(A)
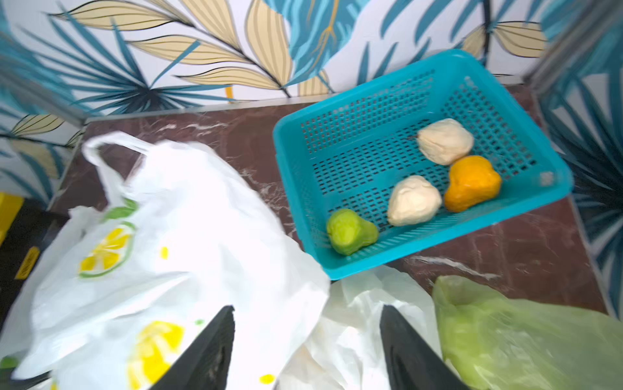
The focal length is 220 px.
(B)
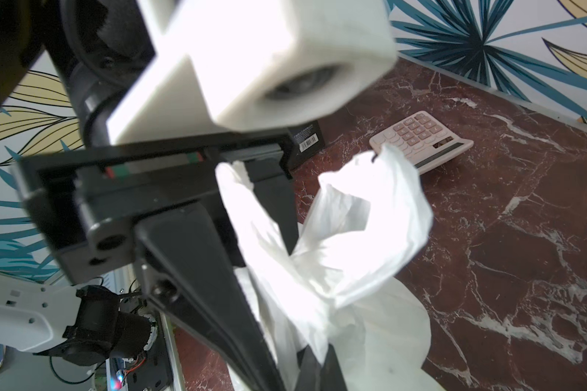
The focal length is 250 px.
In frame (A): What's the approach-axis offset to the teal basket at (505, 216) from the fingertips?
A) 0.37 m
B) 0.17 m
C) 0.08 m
B) 0.17 m

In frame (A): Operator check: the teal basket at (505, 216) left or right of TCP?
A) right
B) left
A) right

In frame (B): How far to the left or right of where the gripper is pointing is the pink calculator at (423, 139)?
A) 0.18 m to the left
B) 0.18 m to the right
B) 0.18 m to the right

